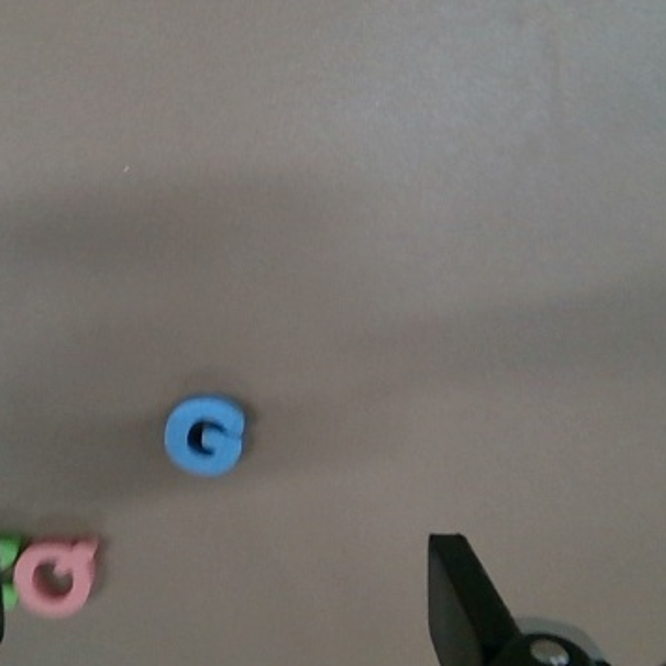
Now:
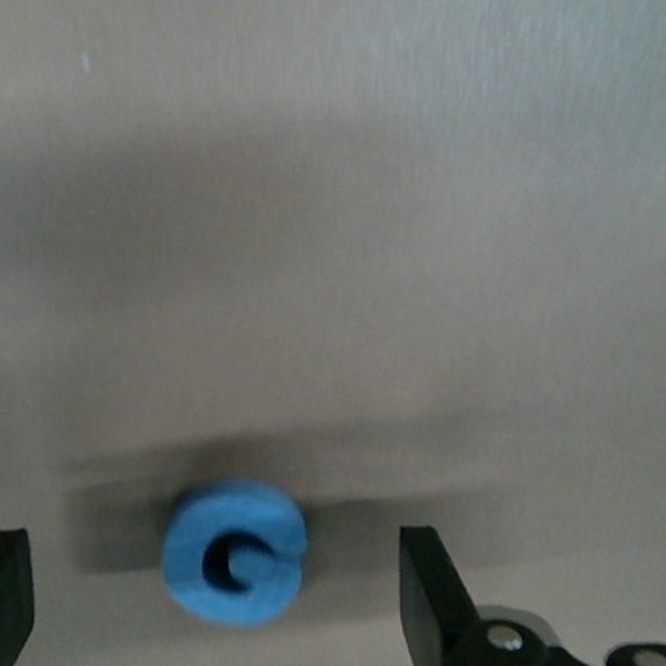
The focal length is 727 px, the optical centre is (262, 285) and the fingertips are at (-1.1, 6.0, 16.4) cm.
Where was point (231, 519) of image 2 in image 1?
[203, 413]
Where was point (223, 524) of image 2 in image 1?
[198, 416]
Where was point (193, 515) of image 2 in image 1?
[182, 410]
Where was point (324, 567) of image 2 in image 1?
[258, 443]
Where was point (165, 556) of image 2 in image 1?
[166, 434]
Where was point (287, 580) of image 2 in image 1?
[233, 449]
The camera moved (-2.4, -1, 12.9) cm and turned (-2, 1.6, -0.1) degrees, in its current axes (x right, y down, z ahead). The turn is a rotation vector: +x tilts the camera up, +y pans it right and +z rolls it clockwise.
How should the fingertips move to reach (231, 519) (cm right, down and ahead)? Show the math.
In image 1: (203, 413)
Lens distortion: small
Corrected for the turn = (203, 413) rotated by (2, -1.6, 0.1) degrees = (183, 387)
Parallax in y = 387 - 519 = -132 px
Pixels from centre = 387 - 285 = 102 px
Depth = (focal length * move down - pixels from centre * move ahead) / parallax = (727 * (-1) - 102 * 12.9) / (-132) = (-727 - 1315.8) / (-132) = -2042.8 / (-132) = 15.5 cm
Right of the camera = (x - centre x) * depth / focal length = (231 - 262) * 15.5 / 727 = -0.7 cm
Down from the camera = (y - centre y) * depth / focal length = (519 - 285) * 15.5 / 727 = 5.0 cm
Offset = (right, down, depth) - fingertips = (-0.7, 5.0, 15.5) - (-1.1, 6.0, 16.4) = (0.4, -1.0, -0.9) cm
Is that point where the fingertips would close? maybe
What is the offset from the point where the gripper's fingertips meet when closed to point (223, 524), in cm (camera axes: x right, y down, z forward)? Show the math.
In image 1: (198, 416)
Lens distortion: small
Corrected for the turn = (198, 416) rotated by (2, -1.6, 0.1) degrees = (178, 390)
Parallax in y = 390 - 524 = -134 px
Pixels from centre = 390 - 285 = 105 px
Depth = (focal length * move down - pixels from centre * move ahead) / parallax = (727 * (-1) - 105 * 12.9) / (-134) = (-727 - 1354.5) / (-134) = -2081.5 / (-134) = 15.5 cm
Right of the camera = (x - centre x) * depth / focal length = (223 - 262) * 15.5 / 727 = -0.8 cm
Down from the camera = (y - centre y) * depth / focal length = (524 - 285) * 15.5 / 727 = 5.1 cm
Offset = (right, down, depth) - fingertips = (-0.8, 5.1, 15.5) - (-1.1, 6.0, 16.4) = (0.3, -0.9, -0.9) cm
Is that point where the fingertips would close? yes
